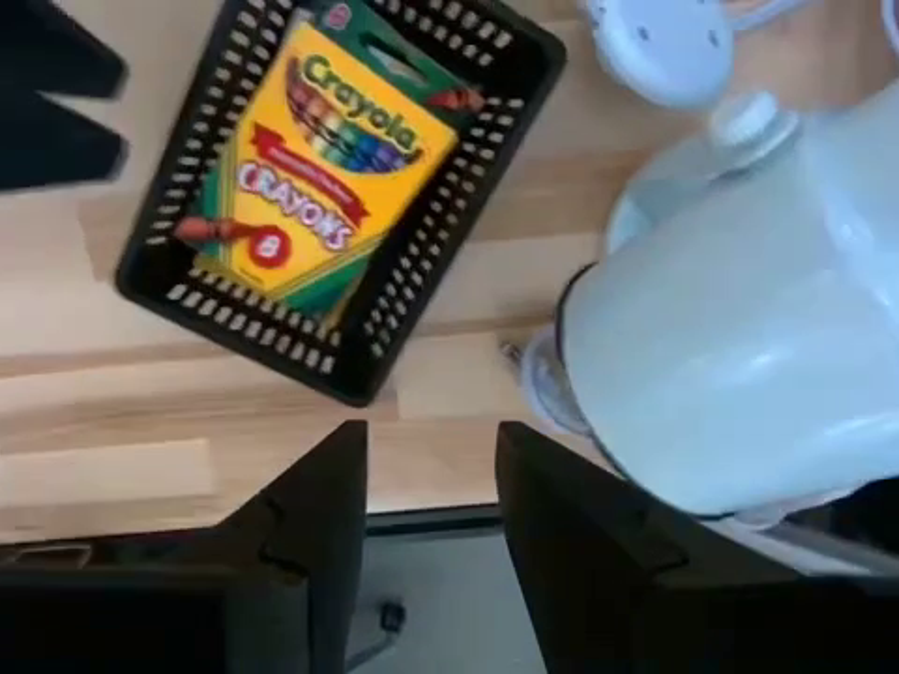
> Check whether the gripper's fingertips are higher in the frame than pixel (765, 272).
No.
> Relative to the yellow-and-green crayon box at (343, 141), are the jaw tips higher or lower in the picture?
Lower.
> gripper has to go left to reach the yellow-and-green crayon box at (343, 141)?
Yes.
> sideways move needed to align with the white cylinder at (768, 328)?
3.6 inches right.
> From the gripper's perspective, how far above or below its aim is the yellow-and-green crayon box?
1.8 inches up.
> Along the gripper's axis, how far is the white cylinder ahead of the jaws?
About 2.0 inches.
